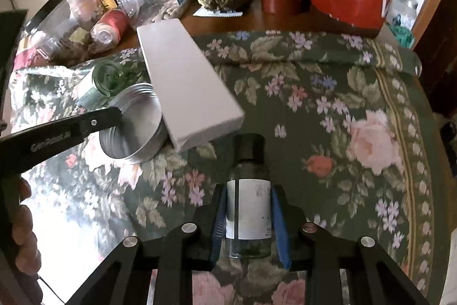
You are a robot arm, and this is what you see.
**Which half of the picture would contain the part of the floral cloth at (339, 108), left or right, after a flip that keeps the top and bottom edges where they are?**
left

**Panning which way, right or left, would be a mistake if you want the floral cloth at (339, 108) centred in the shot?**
left

